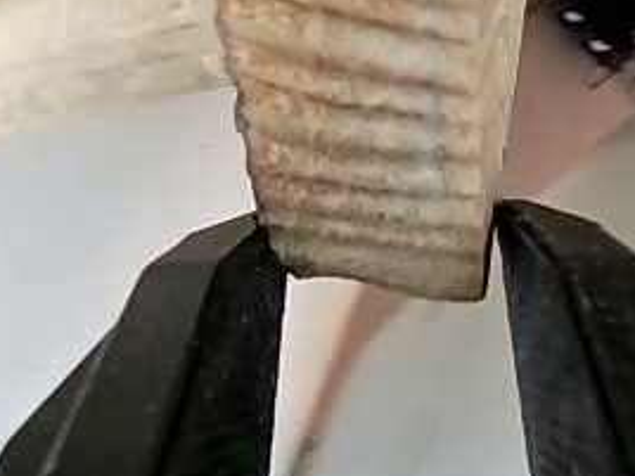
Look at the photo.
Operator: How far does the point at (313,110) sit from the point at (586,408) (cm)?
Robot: 4.0 cm.
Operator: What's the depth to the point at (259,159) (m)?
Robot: 0.082 m.
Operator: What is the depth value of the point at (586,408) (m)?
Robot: 0.065 m.
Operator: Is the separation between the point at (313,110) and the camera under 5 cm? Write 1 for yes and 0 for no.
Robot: 0
